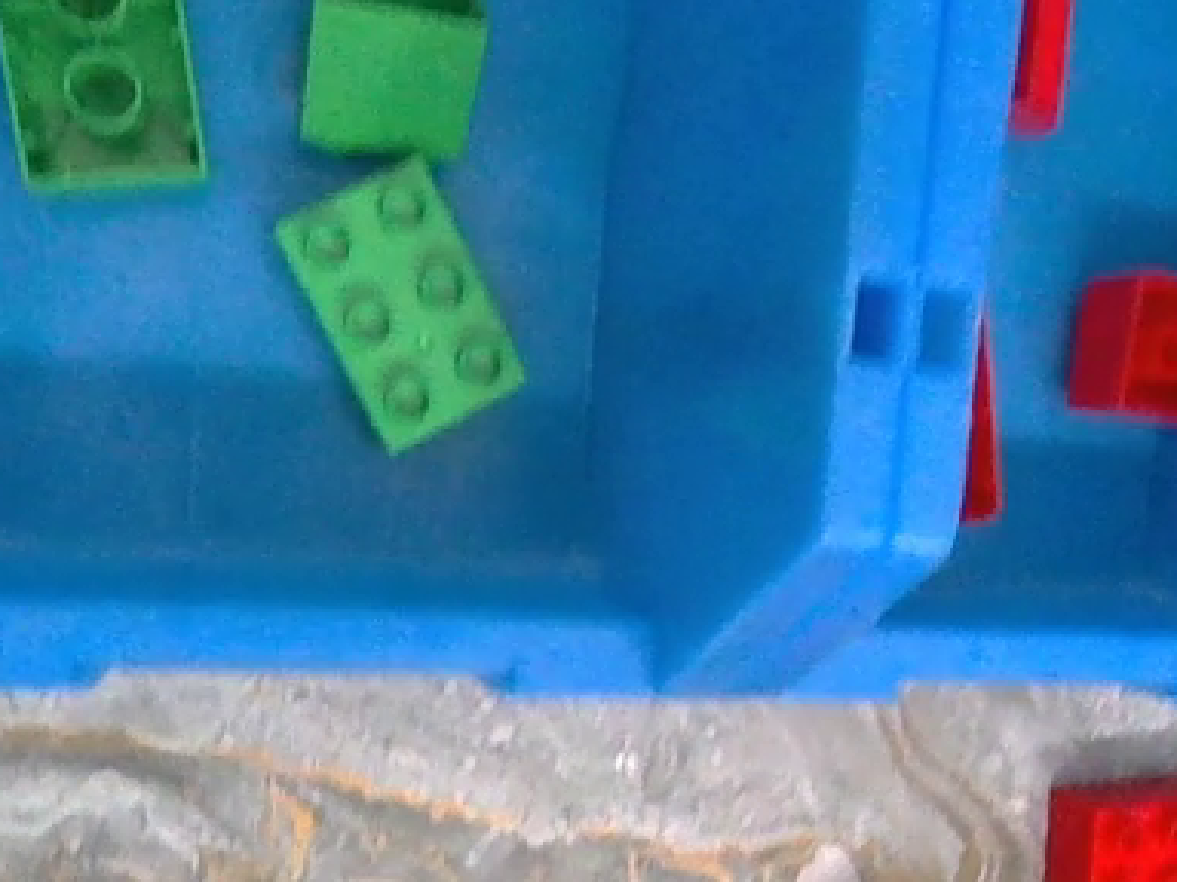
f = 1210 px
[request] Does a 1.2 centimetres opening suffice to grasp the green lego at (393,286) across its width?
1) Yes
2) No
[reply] 2
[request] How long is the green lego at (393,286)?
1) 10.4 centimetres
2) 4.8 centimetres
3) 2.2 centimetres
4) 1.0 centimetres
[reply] 2
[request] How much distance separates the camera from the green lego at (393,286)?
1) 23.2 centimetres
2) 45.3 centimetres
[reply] 1
